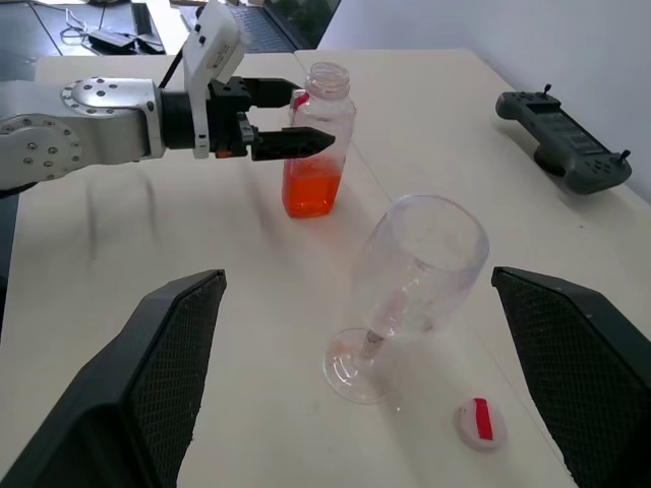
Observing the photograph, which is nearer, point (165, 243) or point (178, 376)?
point (178, 376)

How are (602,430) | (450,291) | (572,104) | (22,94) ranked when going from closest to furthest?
(602,430) → (450,291) → (22,94) → (572,104)

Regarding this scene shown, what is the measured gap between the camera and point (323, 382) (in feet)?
1.055

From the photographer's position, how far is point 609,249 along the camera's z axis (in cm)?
49.1

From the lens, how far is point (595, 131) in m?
0.635

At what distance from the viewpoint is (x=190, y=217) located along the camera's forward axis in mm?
415

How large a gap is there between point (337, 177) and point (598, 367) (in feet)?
1.160

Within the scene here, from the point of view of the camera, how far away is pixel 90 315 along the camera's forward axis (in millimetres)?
327

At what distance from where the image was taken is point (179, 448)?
7.2 cm

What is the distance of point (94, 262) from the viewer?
360 millimetres

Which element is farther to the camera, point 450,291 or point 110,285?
point 110,285

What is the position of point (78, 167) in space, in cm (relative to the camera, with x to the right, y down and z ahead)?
(-18.7, -6.0, 30.6)

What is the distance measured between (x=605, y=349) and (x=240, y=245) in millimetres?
360

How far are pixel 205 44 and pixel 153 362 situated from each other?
26.6 centimetres

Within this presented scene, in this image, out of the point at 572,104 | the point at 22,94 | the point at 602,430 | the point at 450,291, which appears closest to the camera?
the point at 602,430

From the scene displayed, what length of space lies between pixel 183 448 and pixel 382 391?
27.4cm

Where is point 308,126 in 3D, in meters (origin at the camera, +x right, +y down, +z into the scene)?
(-0.011, -0.102, 0.345)

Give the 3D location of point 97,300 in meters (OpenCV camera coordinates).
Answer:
(-0.190, 0.048, 0.337)

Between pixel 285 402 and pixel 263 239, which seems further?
pixel 263 239

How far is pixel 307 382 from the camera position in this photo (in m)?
0.319

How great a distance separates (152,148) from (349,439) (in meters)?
0.273

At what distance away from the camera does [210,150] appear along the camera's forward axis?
1.121 feet

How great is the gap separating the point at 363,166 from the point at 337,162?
13.9 centimetres
